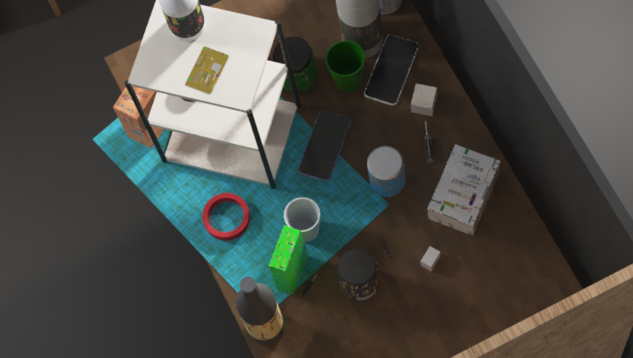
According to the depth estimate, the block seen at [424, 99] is 338 cm from the camera.
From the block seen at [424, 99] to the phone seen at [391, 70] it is 11 cm.
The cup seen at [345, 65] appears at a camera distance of 345 cm.
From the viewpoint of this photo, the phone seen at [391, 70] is 345 cm away.
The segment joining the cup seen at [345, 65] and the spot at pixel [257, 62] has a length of 45 cm.
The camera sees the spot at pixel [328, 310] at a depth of 328 cm.
